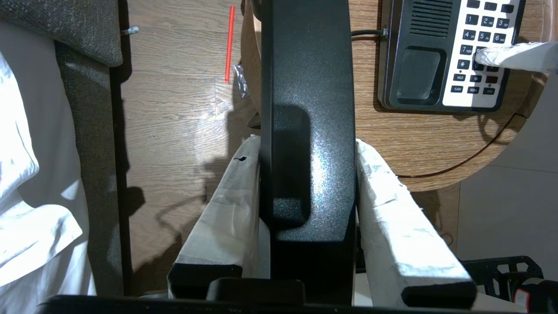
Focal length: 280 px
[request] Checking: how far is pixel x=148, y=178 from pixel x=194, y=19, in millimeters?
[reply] 482 millimeters
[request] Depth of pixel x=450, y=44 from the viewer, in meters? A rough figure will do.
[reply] 0.30 meters
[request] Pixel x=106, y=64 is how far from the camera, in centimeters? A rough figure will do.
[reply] 62 centimeters
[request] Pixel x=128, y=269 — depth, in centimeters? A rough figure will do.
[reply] 84 centimeters
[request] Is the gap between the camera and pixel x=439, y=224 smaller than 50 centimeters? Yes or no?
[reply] no
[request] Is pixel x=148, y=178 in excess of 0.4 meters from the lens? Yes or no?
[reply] yes
